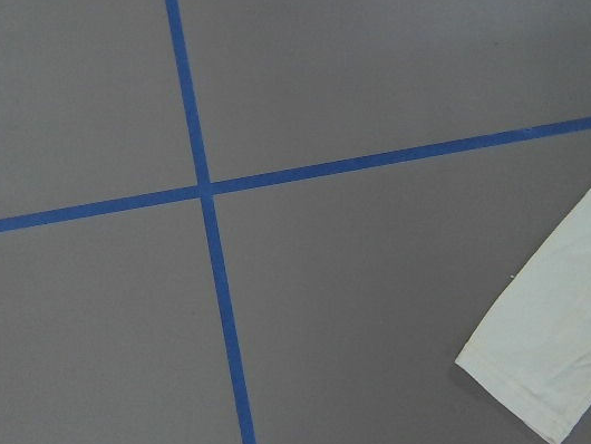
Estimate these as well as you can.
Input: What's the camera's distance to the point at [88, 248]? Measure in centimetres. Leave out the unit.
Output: 35.1
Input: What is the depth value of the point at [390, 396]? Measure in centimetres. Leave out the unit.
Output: 36.0
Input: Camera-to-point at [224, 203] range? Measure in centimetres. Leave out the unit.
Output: 35.9
